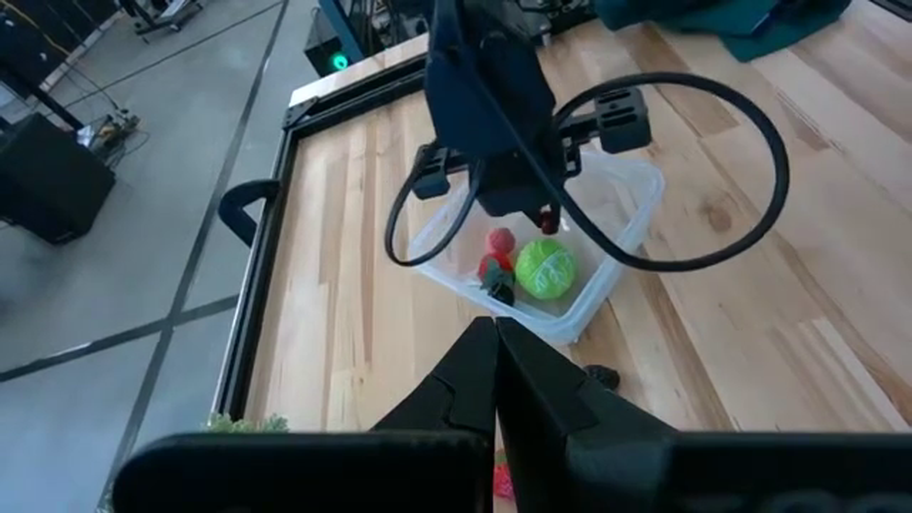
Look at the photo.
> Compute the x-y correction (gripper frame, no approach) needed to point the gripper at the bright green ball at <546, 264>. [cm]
right 6.2 / down 8.0
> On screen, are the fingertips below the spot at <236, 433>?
no
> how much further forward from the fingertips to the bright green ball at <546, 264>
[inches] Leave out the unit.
10.6
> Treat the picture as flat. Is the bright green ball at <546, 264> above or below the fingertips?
above
